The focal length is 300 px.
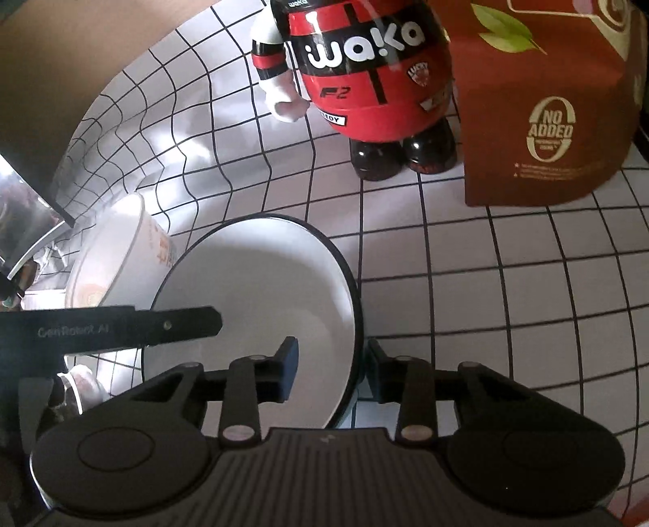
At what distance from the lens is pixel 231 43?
0.221 metres

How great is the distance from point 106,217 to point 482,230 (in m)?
0.353

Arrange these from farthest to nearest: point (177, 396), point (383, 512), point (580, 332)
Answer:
1. point (580, 332)
2. point (177, 396)
3. point (383, 512)

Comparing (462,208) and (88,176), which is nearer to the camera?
(462,208)

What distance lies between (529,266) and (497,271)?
22 mm

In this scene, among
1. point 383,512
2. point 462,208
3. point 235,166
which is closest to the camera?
point 383,512

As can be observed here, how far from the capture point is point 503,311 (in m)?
0.156

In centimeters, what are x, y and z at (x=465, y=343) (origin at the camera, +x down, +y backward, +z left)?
(4.1, -15.8, -7.9)

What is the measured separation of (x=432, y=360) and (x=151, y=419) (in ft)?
0.486

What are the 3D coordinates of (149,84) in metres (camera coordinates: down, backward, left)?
(-0.215, -0.252, 0.203)

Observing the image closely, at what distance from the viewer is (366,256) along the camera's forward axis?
206 mm

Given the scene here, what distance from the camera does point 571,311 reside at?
136 mm

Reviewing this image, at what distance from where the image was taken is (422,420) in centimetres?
6.1

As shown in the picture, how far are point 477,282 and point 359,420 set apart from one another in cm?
10.9

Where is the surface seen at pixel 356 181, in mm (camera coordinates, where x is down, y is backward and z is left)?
(-75, -236, -23)

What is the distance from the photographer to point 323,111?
0.566 feet

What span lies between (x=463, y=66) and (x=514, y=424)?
0.132 m

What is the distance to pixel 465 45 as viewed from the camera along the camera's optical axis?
0.089m

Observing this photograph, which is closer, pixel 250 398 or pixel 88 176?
pixel 250 398

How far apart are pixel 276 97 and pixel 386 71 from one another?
3.03 inches

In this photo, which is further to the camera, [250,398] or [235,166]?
[235,166]

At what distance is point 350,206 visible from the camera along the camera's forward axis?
0.229 meters

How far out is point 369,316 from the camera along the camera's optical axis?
0.619ft
